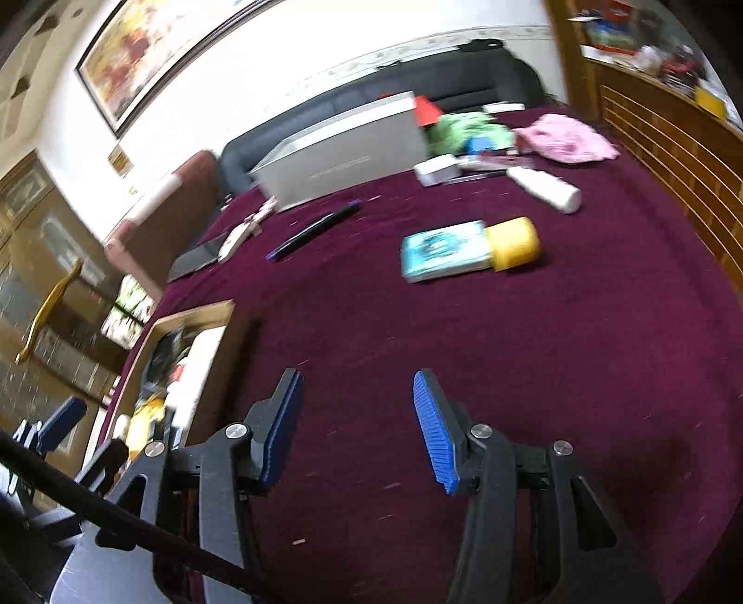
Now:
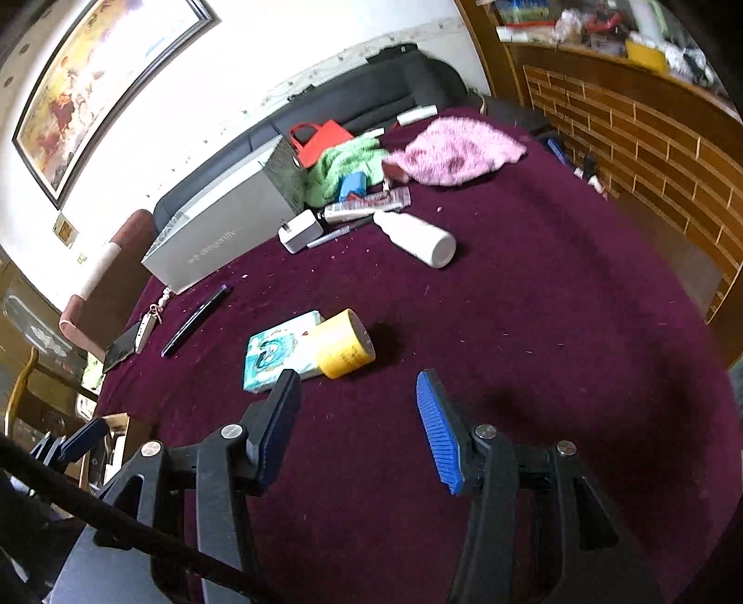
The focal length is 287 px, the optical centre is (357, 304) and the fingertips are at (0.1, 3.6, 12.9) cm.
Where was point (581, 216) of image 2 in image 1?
[666, 215]
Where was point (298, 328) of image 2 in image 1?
[463, 231]
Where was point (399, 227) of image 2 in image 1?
[536, 180]
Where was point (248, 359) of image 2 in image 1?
[408, 252]
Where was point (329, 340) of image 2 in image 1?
[504, 237]
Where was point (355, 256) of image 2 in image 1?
[494, 195]
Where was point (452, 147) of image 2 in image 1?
[568, 136]
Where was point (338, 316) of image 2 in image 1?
[511, 221]
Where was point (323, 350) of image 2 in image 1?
[499, 243]
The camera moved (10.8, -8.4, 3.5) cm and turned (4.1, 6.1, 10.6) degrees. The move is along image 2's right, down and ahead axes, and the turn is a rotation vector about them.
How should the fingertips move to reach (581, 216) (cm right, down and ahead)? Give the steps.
Same point in image 1: (666, 215)
Lens distortion: too large to triangulate
Depth ≈ 17.8 cm
Right of the camera ≈ 18.9 cm
Down from the camera ≈ -7.4 cm
From the fingertips = (right, down, depth) - fingertips = (18.9, -7.4, 17.8) - (0.1, 3.6, 12.9) = (18.8, -11.0, 4.9) cm
If I closed now, would that point be between the fingertips? no
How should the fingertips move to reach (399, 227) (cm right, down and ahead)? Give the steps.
Same point in image 1: (536, 180)
Lens distortion: too large to triangulate
Depth ≈ 24.2 cm
Right of the camera ≈ 3.7 cm
Down from the camera ≈ -6.7 cm
From the fingertips = (right, down, depth) - fingertips = (3.7, -6.7, 24.2) - (0.1, 3.6, 12.9) = (3.6, -10.3, 11.3) cm
If I closed now, would that point be between the fingertips? no
